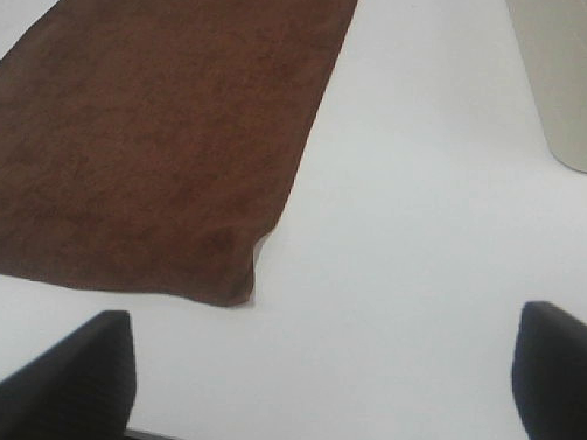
Comparing how far the spot at pixel [79, 397] and the spot at pixel [168, 56] are from the camera, the farther is the spot at pixel [168, 56].
Comparing how far the spot at pixel [469, 271] and the spot at pixel [561, 358] are from the camera, the farther is the spot at pixel [469, 271].
Comparing how far the spot at pixel [272, 412] and the spot at pixel [510, 56] are from the camera, the farther is the spot at pixel [510, 56].
